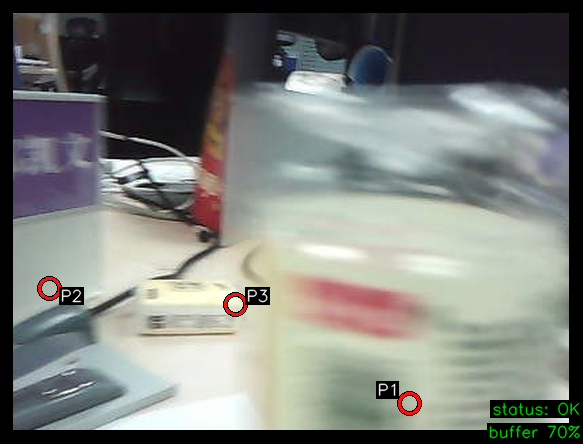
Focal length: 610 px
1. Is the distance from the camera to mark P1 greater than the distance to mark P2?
no
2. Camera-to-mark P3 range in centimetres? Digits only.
48.1
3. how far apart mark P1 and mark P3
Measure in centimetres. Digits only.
38.7
